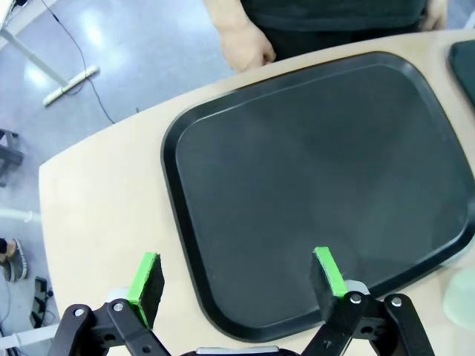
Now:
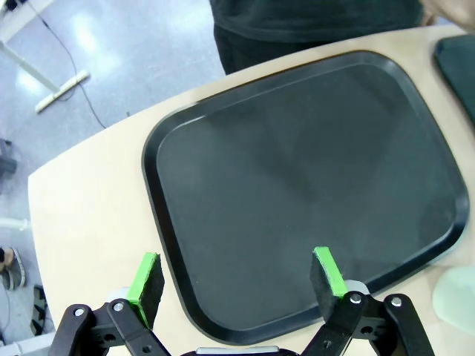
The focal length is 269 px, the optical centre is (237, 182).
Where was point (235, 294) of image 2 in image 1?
[252, 290]
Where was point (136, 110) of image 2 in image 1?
[146, 105]
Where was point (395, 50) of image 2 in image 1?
[413, 53]
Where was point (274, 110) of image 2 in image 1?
[295, 107]
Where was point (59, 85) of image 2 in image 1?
[67, 79]
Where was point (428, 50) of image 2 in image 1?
[442, 54]
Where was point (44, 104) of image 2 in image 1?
[52, 98]
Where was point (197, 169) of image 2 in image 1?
[216, 163]
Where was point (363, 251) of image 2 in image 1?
[379, 250]
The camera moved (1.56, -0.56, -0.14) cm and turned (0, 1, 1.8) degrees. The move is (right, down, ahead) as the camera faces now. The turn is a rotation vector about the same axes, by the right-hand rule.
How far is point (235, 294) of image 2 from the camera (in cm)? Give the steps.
Same point in image 1: (252, 290)
Lens distortion: too large to triangulate
Estimated depth ~ 25.5 cm
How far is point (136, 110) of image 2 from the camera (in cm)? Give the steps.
Same point in image 1: (146, 105)
Lens distortion: too large to triangulate
Estimated depth ~ 132.9 cm
